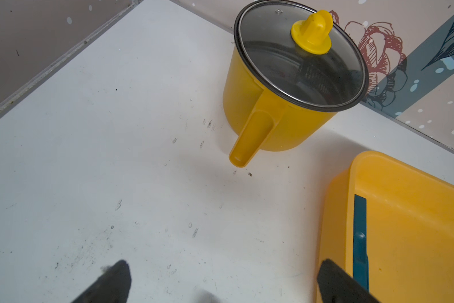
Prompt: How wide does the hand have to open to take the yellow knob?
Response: about 4 cm

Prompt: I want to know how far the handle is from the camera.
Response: about 22 cm

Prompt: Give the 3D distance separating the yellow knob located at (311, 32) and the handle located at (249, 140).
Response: about 12 cm

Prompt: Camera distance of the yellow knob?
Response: about 20 cm

